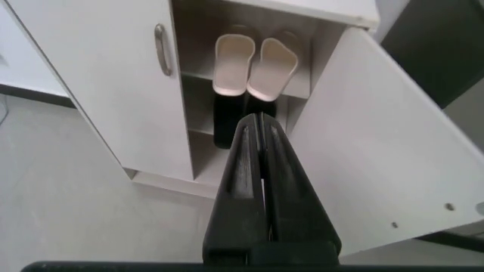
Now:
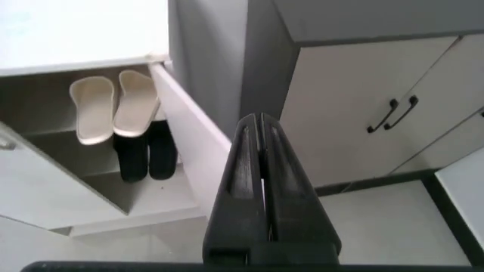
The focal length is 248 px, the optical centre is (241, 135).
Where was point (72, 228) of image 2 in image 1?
[138, 173]
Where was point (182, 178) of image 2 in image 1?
hidden
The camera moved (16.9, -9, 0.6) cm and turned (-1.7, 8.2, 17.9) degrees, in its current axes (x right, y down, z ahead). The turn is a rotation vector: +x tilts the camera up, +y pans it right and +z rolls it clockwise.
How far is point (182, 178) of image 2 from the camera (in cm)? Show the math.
Match in image 1: hidden, so can't triangulate
Estimated depth: about 100.9 cm
